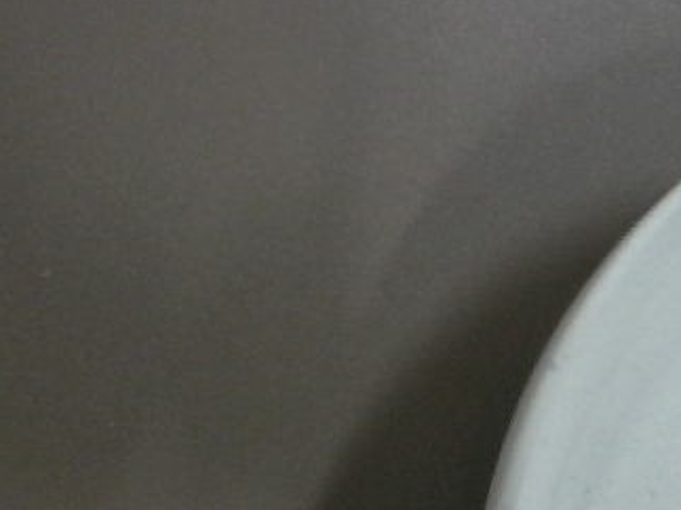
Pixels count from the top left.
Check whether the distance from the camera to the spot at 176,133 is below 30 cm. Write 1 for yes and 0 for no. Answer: 1
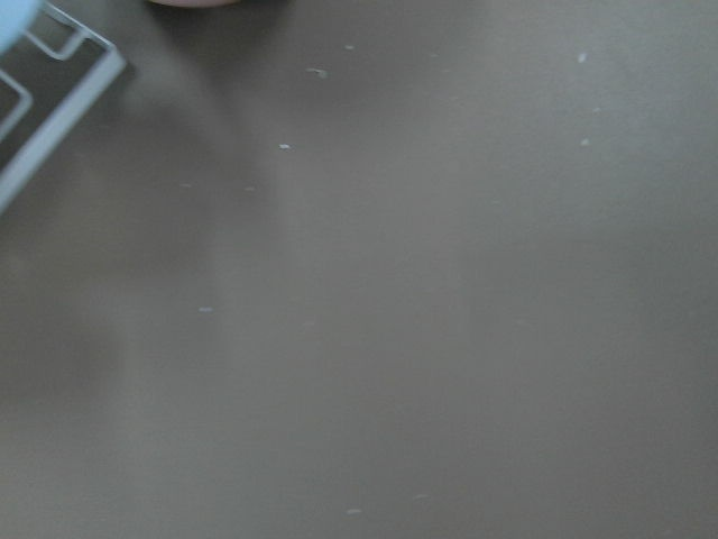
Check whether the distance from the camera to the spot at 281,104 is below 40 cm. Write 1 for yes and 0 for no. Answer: 1
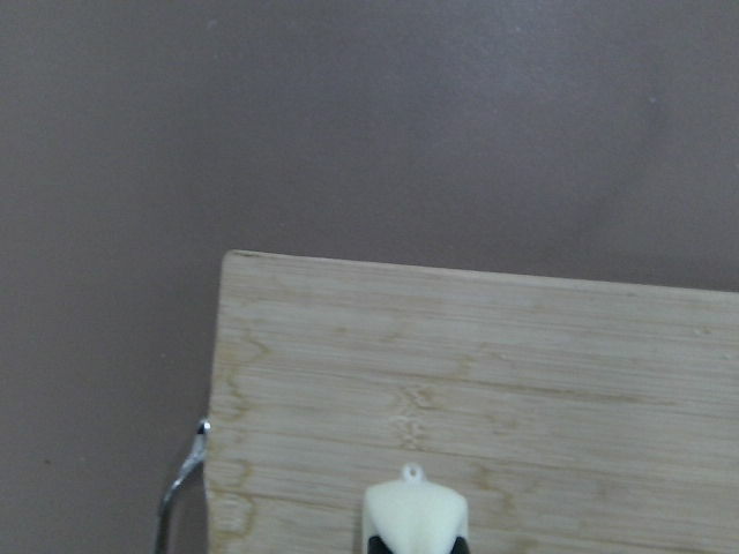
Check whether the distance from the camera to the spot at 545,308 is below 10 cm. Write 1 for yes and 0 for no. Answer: 0
